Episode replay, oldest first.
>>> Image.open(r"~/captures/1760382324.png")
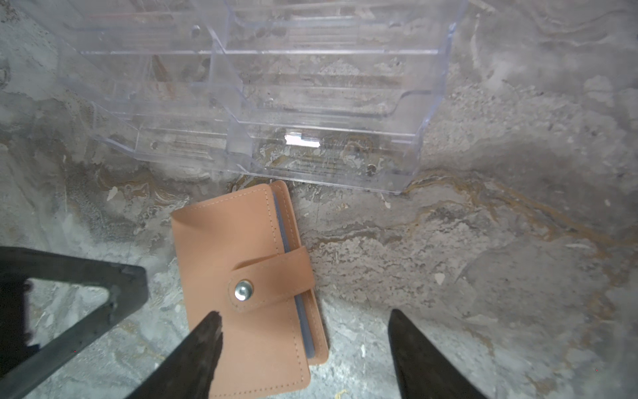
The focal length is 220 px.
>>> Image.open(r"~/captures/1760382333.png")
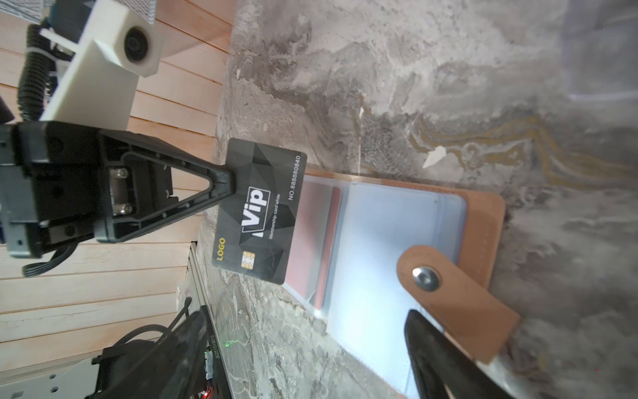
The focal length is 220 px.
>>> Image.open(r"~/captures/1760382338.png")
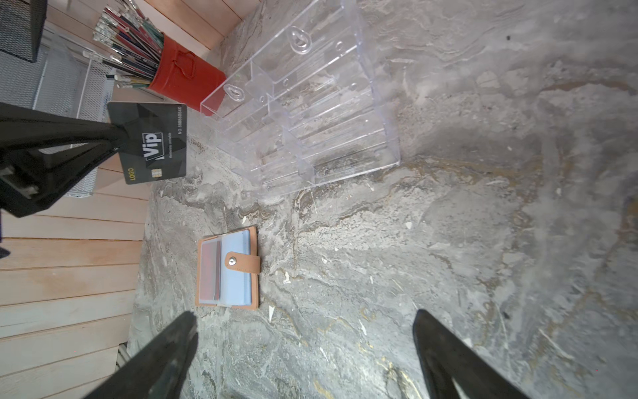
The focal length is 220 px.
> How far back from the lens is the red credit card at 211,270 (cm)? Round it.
37 cm
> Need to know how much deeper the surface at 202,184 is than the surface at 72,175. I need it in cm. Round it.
29 cm
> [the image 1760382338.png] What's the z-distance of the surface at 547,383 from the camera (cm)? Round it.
14 cm
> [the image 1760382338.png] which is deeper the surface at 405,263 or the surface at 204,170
The surface at 204,170
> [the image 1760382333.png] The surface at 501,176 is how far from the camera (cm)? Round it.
9 cm
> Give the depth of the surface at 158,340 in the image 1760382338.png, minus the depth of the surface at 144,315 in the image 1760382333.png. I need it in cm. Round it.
-52 cm
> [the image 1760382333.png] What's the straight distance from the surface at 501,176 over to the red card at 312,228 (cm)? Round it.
12 cm
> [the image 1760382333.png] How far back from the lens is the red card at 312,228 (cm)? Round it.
17 cm
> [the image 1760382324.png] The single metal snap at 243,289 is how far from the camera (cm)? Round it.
12 cm
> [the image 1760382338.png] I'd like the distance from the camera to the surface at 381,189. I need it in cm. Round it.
22 cm
